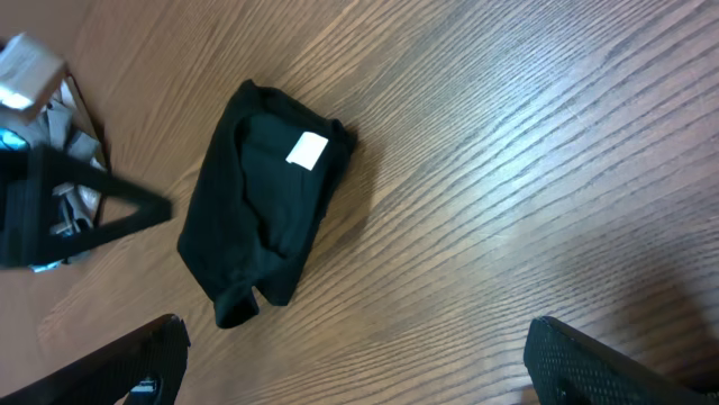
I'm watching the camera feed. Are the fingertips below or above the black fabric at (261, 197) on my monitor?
below
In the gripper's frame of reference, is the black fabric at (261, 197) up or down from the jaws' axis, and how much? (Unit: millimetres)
78 millimetres down
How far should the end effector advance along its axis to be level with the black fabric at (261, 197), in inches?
10.3 inches
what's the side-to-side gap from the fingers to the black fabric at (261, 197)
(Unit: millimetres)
97 millimetres left
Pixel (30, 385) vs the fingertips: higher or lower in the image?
lower
